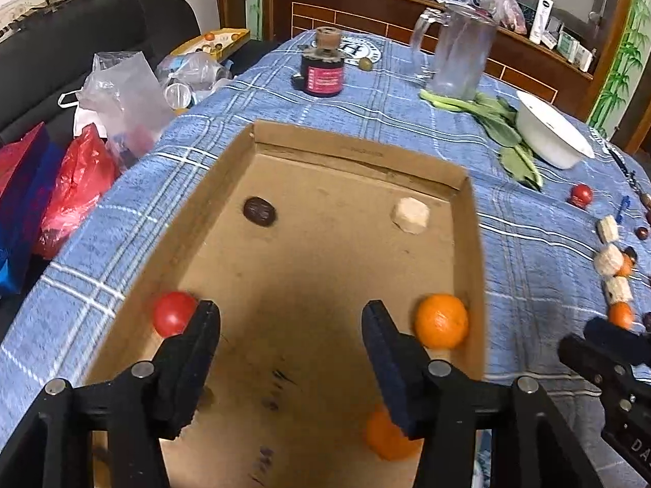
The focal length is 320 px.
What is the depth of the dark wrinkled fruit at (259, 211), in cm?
24.5
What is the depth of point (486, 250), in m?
0.239
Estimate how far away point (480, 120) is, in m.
0.370
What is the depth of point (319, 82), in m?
0.371
